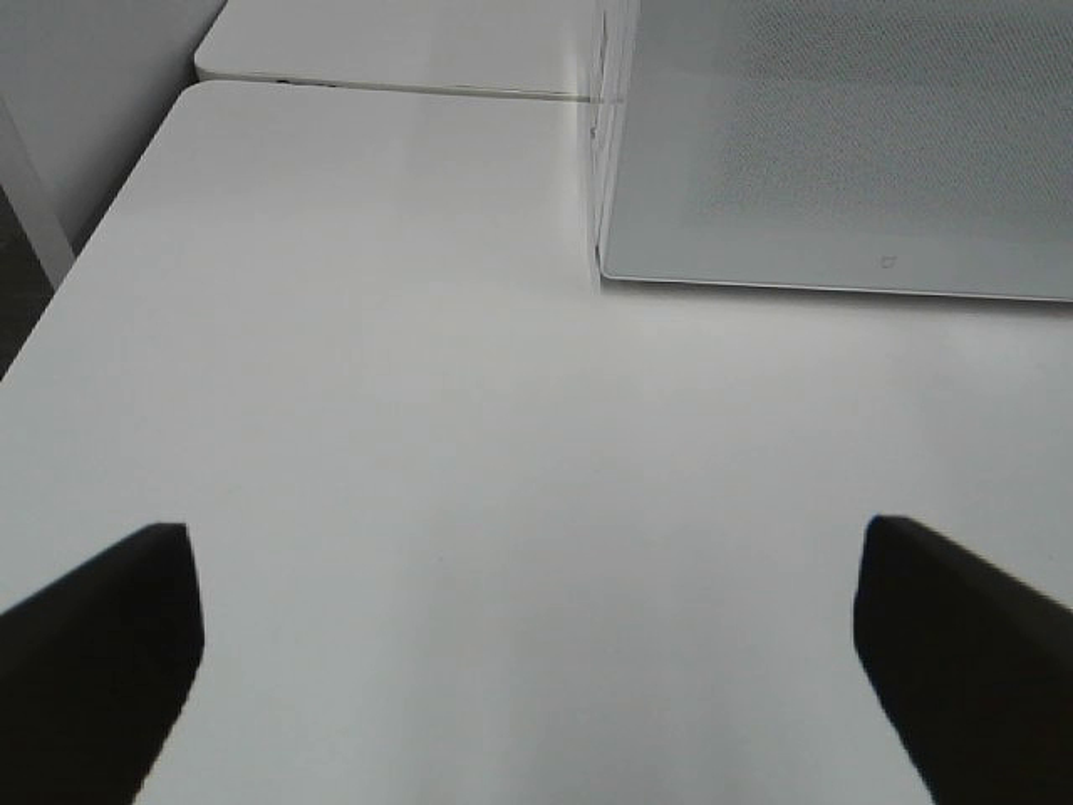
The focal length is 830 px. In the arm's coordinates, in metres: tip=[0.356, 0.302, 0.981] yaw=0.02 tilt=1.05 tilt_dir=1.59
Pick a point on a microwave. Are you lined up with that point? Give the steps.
Microwave: pixel (839, 153)
Going straight down, the gripper lands: below the picture
Error right in the picture ≈ 0.165 m
Error up in the picture ≈ 0.315 m
Picture right, in the arm's axes = (cos(yaw), sin(yaw)) = (cos(0.02), sin(0.02)) = (1.000, 0.020)
Picture up, in the arm's axes = (-sin(yaw), cos(yaw)) = (-0.020, 1.000)
Move = error right × picture right + error up × picture up = 0.165 × (1.000, 0.020) + 0.315 × (-0.020, 1.000) = (0.159, 0.318) m
New position = tip + move = (0.356, 0.302) + (0.159, 0.318) = (0.515, 0.620) m
Length of the move = √(0.159² + 0.318²) = 0.356 m
Lined up (within 0.02 m)? 0.356 ≥ 0.02, so no
